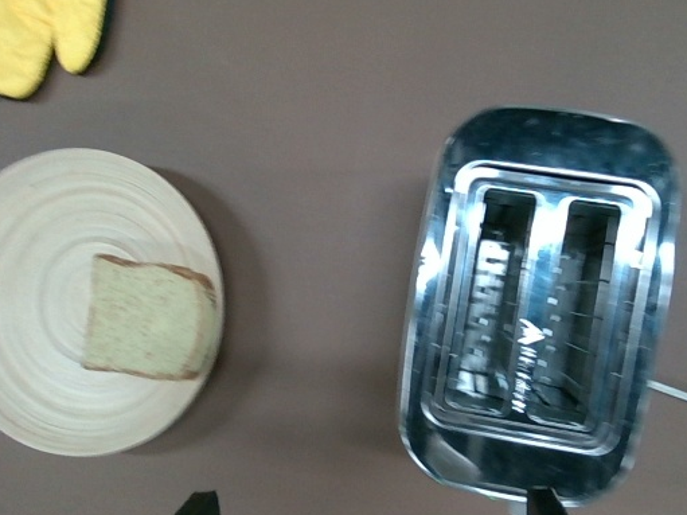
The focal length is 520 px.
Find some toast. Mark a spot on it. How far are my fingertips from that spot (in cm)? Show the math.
Where the fingertips would meet: at (373, 498), depth ~ 16.4 cm
Toast: at (147, 318), depth ~ 50.0 cm
Forward = object depth - fingertip depth = 50.0 - 16.4 = 33.6 cm
Right of the fingertips ~ -24.1 cm
Down from the fingertips ~ -5.1 cm
Straight-line distance = sqrt(forward**2 + right**2 + down**2) = sqrt(33.6**2 + (-24.1)**2 + (-5.1)**2) = 41.7 cm
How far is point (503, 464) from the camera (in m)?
0.329
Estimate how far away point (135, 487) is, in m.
0.554
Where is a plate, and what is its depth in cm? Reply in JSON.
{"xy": [28, 241], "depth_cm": 53.4}
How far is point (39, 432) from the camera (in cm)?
52.9
